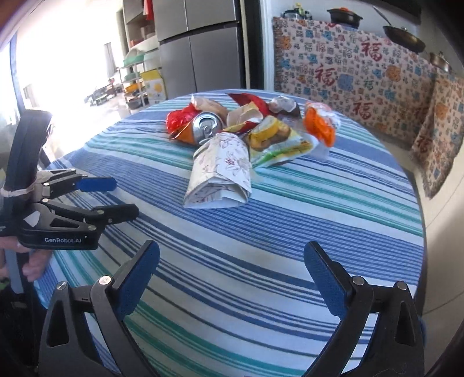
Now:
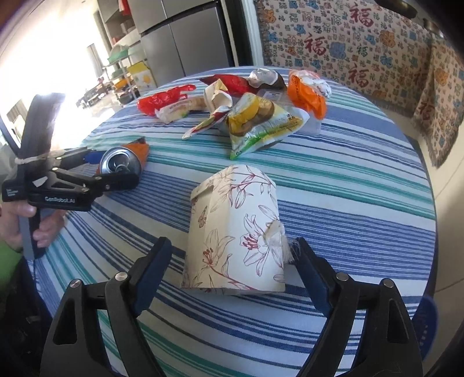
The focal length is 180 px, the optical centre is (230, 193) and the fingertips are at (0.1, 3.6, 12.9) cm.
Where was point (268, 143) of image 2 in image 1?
[281, 161]
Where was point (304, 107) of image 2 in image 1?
[316, 135]
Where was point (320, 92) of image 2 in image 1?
[331, 123]
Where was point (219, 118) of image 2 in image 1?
[243, 133]
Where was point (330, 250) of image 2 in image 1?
[333, 253]
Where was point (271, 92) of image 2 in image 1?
[288, 118]
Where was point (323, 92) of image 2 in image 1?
[334, 124]
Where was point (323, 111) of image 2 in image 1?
[332, 140]
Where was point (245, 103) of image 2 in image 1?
[266, 124]
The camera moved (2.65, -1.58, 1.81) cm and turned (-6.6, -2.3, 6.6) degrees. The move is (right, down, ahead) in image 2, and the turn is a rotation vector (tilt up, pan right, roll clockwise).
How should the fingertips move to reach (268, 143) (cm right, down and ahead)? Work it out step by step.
Same point in image 1: (281, 161)
Lens distortion: too large to triangulate
Estimated depth ≈ 17.7 cm
Right of the camera ≈ 3.8 cm
Down from the camera ≈ -5.1 cm
Offset = (right, down, depth) − fingertips = (3.8, -5.1, 17.7) − (0.1, 3.6, 12.9) = (3.7, -8.7, 4.8) cm
If I closed now, would that point be between the fingertips? no
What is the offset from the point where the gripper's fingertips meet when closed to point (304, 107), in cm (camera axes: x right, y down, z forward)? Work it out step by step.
Same point in image 1: (316, 135)
Lens distortion: too large to triangulate
Estimated depth ≈ 15.1 cm
Right of the camera ≈ 7.2 cm
Down from the camera ≈ -8.4 cm
Offset = (right, down, depth) − fingertips = (7.2, -8.4, 15.1) − (0.1, 3.6, 12.9) = (7.1, -12.0, 2.2) cm
If I closed now, would that point be between the fingertips? no
